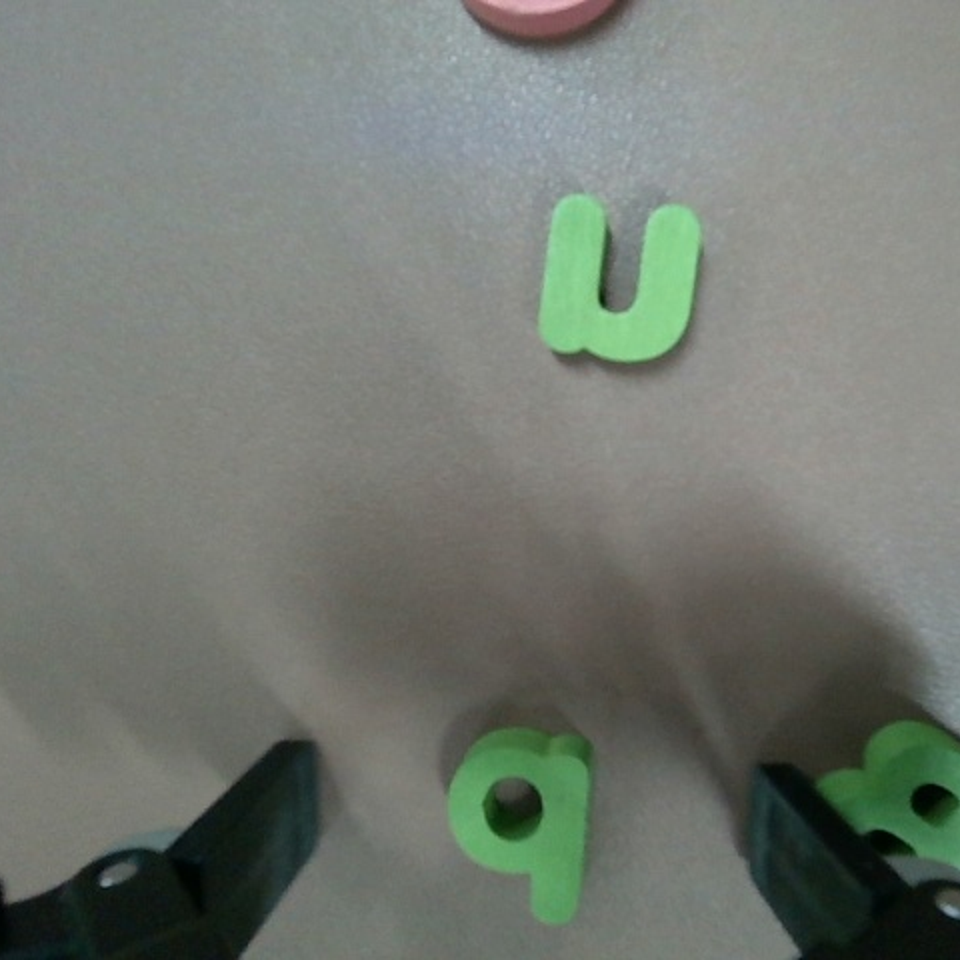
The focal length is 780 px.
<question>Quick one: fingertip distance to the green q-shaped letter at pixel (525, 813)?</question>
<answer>2.2 centimeters</answer>
